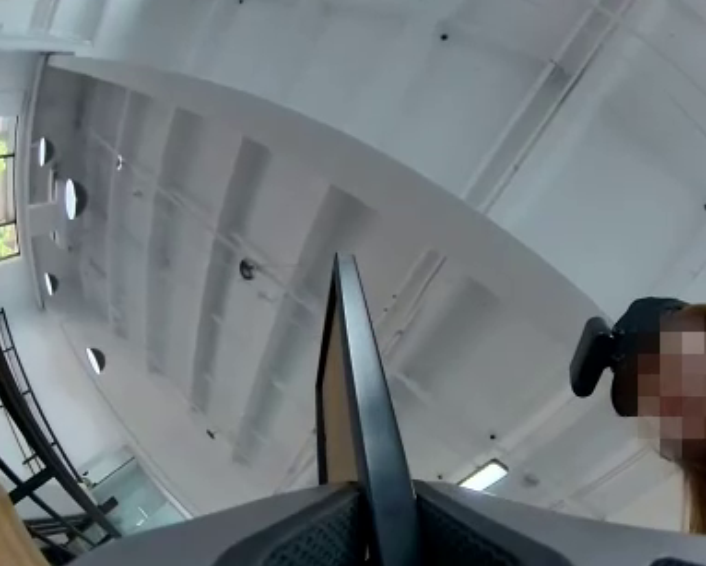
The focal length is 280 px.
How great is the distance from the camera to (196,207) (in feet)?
14.21

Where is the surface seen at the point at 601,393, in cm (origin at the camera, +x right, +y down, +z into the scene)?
(208.6, 82.9, 166.9)

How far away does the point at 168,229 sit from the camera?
4732 mm

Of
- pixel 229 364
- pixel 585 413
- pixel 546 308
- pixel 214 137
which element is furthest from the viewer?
pixel 229 364

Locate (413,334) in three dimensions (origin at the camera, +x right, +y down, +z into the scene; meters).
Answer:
(0.601, 0.502, 2.679)

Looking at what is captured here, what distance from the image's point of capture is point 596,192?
5.990 feet

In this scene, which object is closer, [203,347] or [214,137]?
[214,137]

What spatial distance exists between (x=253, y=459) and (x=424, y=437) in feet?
13.42

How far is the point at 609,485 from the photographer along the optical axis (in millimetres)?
1576

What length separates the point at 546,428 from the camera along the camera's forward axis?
1950mm

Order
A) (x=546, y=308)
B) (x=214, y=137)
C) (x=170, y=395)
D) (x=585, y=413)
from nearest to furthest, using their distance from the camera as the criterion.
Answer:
(x=546, y=308), (x=585, y=413), (x=214, y=137), (x=170, y=395)

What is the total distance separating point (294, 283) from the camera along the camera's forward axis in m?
3.43

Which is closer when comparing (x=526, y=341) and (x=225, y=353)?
(x=526, y=341)

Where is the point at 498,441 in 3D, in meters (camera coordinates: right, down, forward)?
(1.554, 1.650, 2.391)

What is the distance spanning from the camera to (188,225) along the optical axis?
4484 mm

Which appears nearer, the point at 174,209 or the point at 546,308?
the point at 546,308

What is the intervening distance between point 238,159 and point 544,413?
15.221 feet

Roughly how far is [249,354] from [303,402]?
124.8 cm

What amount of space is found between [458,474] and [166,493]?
241.09 inches

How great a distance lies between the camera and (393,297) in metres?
2.64

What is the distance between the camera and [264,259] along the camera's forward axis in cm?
389.4

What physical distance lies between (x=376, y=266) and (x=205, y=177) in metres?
3.12

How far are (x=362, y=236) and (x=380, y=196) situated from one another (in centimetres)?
188.5
